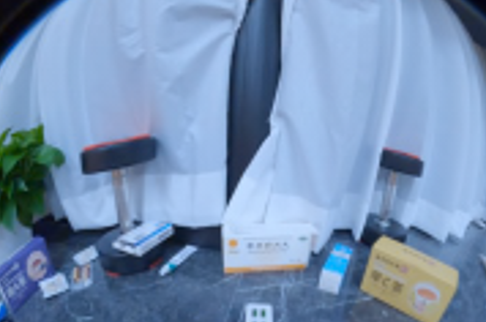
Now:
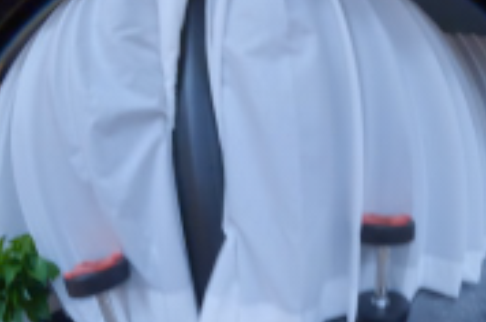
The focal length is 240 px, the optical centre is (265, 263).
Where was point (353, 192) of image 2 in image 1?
[382, 121]
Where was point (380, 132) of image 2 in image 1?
[406, 86]
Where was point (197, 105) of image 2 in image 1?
[266, 18]
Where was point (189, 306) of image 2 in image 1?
[220, 189]
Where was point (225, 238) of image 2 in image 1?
[271, 128]
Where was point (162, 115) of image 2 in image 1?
[232, 18]
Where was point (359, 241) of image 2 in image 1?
[377, 166]
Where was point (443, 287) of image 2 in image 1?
[433, 231]
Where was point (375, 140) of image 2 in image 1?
[400, 91]
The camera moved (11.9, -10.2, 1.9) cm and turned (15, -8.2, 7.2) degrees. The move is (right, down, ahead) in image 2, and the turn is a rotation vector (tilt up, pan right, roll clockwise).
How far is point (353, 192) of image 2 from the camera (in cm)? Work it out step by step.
Same point in image 1: (382, 121)
Lens distortion: too large to triangulate
Depth by eye ≈ 43.7 cm
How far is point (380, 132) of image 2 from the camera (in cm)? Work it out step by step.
Same point in image 1: (406, 86)
Lens distortion: too large to triangulate
Depth by eye ≈ 47.4 cm
